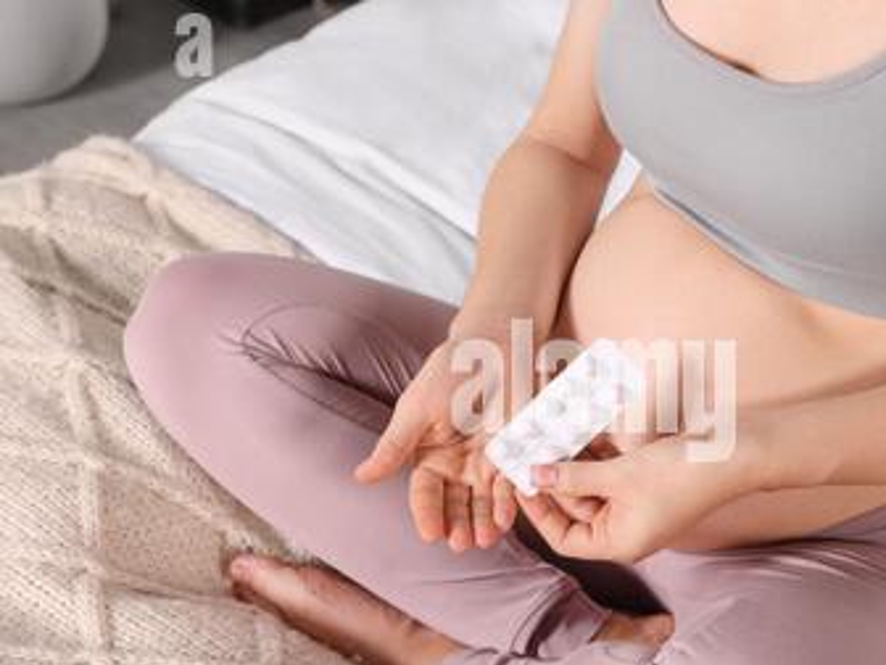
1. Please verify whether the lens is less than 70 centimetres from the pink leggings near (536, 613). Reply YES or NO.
NO
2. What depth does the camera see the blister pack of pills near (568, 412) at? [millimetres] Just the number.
1464
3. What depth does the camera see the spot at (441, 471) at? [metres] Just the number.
1.492
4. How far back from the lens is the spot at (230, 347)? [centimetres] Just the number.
159.7
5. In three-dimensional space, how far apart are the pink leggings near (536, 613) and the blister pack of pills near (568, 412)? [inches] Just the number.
5.3
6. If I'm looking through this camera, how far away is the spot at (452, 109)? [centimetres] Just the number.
198.8
